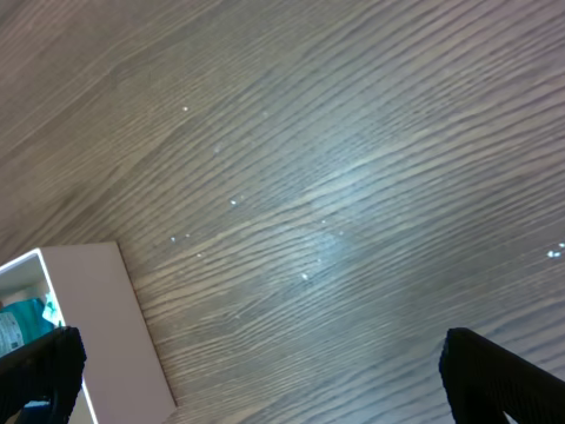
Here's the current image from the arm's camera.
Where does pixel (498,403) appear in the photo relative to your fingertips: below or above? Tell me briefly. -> Pixel (498,403) appears below the fingertips in the photo.
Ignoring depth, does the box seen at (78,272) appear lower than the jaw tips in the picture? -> No.
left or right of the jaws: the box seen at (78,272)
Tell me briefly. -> From what I can see, left.
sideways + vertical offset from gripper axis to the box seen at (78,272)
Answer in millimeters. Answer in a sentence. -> Move the gripper 162 millimetres left and 122 millimetres down.
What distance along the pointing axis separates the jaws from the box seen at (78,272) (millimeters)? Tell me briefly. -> 216 millimetres more.
